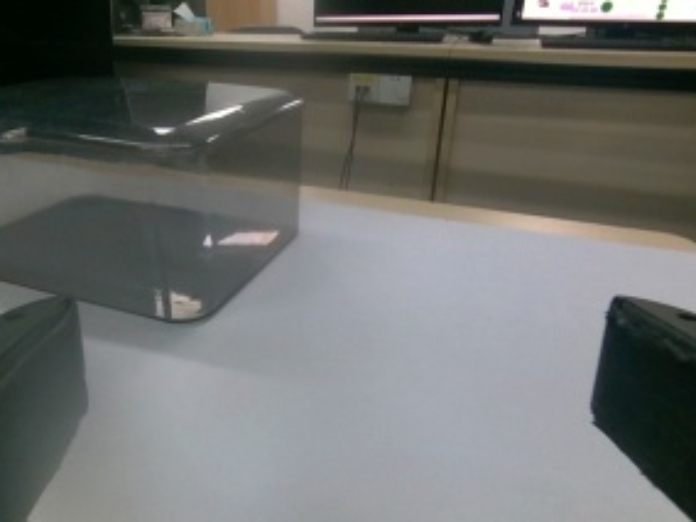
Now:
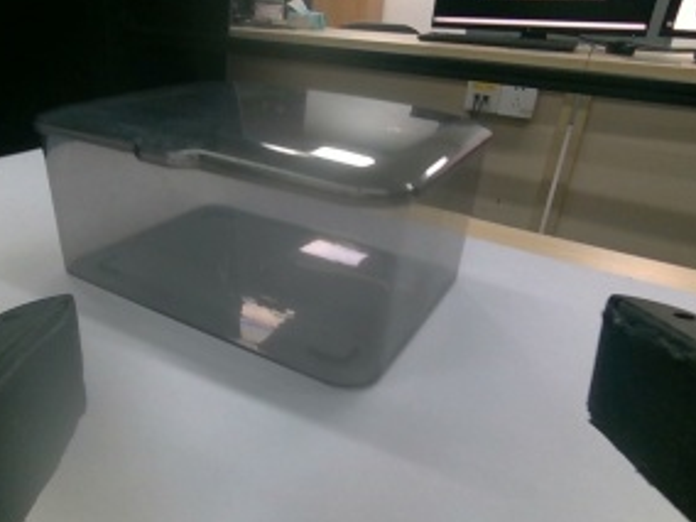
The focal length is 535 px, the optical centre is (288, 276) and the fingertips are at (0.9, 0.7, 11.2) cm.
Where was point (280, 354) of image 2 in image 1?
[128, 304]
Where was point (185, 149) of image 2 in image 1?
[15, 128]
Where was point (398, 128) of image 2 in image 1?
[220, 97]
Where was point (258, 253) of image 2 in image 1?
[115, 227]
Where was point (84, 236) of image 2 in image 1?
out of view
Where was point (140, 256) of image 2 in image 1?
[7, 242]
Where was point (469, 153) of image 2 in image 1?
[280, 114]
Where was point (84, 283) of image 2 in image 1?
out of view
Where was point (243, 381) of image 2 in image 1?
[95, 328]
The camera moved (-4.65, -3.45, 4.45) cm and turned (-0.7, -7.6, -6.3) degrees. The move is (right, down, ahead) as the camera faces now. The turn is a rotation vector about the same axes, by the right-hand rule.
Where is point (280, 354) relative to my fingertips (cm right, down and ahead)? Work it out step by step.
Match in image 1: (128, 304)
Lens distortion: small
Corrected for the turn = (128, 304) rotated by (0.7, 7.6, 6.3) degrees = (201, 283)
Shift in x = 201 - 280 = -79 px
Pixels from centre = 201 - 288 = -87 px
Depth = (focal length * move right - pixels from centre * move ahead) / shift = (535 * (-4.65) - (-87) * 4.45) / (-79) = (-2487.75 - (-387.15)) / (-79) = -2100.6 / (-79) = 26.6 cm
Right of the camera = (x - centre x) * depth / focal length = (280 - 288) * 26.6 / 535 = -0.4 cm
Down from the camera = (y - centre y) * depth / focal length = (354 - 276) * 26.6 / 535 = 3.9 cm
From the fingertips = (right, down, depth) - fingertips = (-0.4, 3.9, 26.6) - (0.9, 0.7, 11.2) = (-1.3, 3.2, 15.4) cm
Between the fingers? no
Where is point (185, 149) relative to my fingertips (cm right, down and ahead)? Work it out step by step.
Match in image 1: (15, 128)
Lens distortion: small
Corrected for the turn = (15, 128) rotated by (0.7, 7.6, 6.3) degrees = (115, 105)
Shift in x = 115 - 185 = -70 px
Pixels from centre = 115 - 288 = -173 px
Depth = (focal length * move right - pixels from centre * move ahead) / shift = (535 * (-4.65) - (-173) * 4.45) / (-70) = (-2487.75 - (-769.85)) / (-70) = -1717.9 / (-70) = 24.5 cm
Right of the camera = (x - centre x) * depth / focal length = (185 - 288) * 24.5 / 535 = -4.7 cm
Down from the camera = (y - centre y) * depth / focal length = (149 - 276) * 24.5 / 535 = -5.8 cm
From the fingertips = (right, down, depth) - fingertips = (-4.7, -5.8, 24.5) - (0.9, 0.7, 11.2) = (-5.6, -6.5, 13.3) cm
Between the fingers? no
